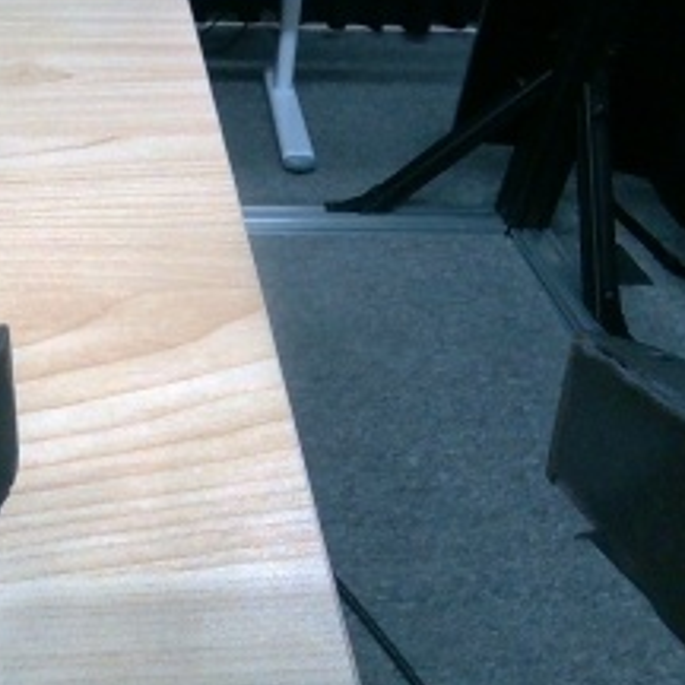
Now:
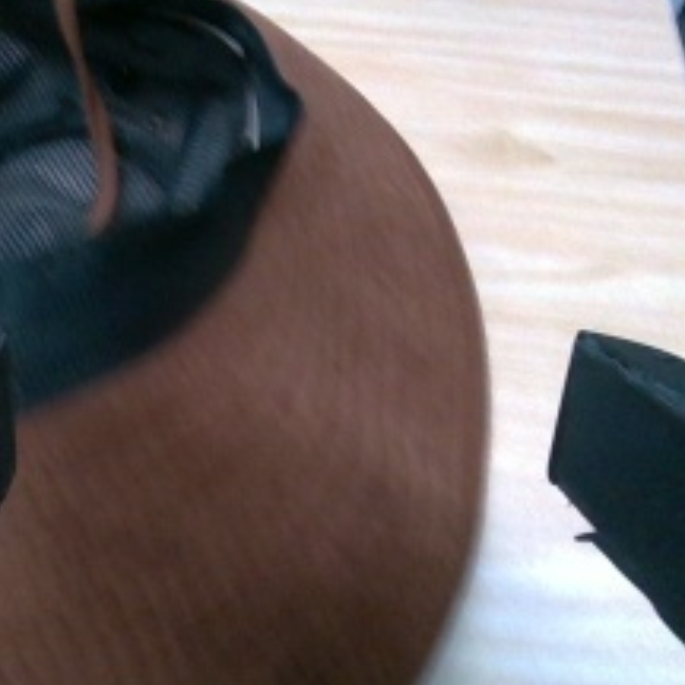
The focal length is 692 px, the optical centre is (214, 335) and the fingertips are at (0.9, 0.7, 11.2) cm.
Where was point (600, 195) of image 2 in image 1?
[110, 93]
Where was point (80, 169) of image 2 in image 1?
out of view
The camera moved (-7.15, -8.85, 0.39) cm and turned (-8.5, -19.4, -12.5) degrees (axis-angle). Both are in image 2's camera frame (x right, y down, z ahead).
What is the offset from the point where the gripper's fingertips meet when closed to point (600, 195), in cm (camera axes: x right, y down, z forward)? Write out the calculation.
In image 1: (110, 93)
Lens distortion: small
With the camera's turn undone = (110, 93) rotated by (8.5, 19.4, 12.5) degrees = (419, -28)
Parallax in y = -28 - 195 = -223 px
Pixels from centre = -28 - 335 = -363 px
Depth = (focal length · move down - pixels from centre · move ahead) / parallax = (692 · (-8.85) - (-363) · 0.39) / (-223) = (-6124.2 - (-141.57)) / (-223) = -5982.63 / (-223) = 26.8 cm
Right of the camera ≈ 15.1 cm
Down from the camera ≈ -5.5 cm
From the fingertips = (right, down, depth) - fingertips = (15.1, -5.5, 26.8) - (0.9, 0.7, 11.2) = (14.2, -6.2, 15.6) cm
Would the fingertips close on that exact spot? no
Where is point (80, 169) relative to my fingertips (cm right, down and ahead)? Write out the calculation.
In image 1: out of view, so can't triangulate
Estimated depth ≈ 27.3 cm
Right of the camera = (x - centre x) · depth / focal length = (80 - 214) · 27.3 / 692 = -5.3 cm
Down from the camera = (y - centre y) · depth / focal length = (169 - 335) · 27.3 / 692 = -6.5 cm
From the fingertips = (right, down, depth) - fingertips = (-5.3, -6.5, 27.3) - (0.9, 0.7, 11.2) = (-6.2, -7.2, 16.1) cm
Would the fingertips close on that exact spot? no
